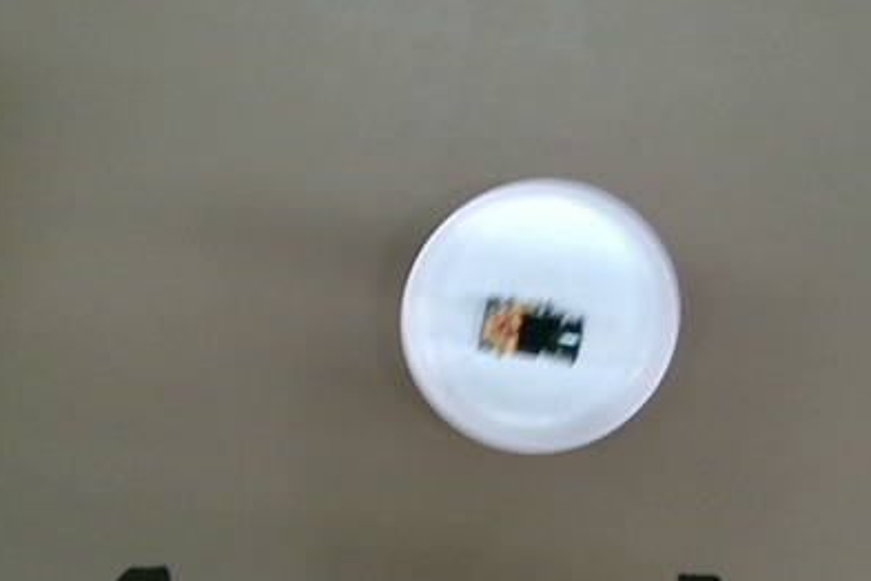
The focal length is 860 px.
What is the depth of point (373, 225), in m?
0.578
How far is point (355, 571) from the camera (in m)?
0.628
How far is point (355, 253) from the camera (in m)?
0.582
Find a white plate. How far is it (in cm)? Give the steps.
Pixel: (559, 247)
Edges: (402, 316), (679, 316)
Span in the image = 679 - 402 = 277 px
Real span: about 18.7 cm
Distance from the camera = focal length * real span / span in the image = 860 * 18.7 / 277 = 58.1 cm
